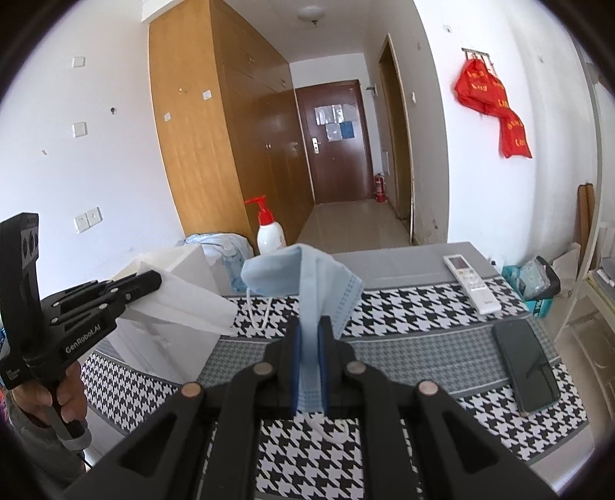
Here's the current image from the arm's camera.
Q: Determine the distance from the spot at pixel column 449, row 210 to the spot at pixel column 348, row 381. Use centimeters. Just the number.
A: 139.5
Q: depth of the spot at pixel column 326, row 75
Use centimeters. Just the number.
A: 286.0
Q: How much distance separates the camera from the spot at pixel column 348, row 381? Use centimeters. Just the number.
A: 7.6
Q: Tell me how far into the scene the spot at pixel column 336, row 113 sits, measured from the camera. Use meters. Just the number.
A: 3.161
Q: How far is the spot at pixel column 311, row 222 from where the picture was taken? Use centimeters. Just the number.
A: 317.4
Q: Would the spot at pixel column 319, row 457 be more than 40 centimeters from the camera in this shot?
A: No
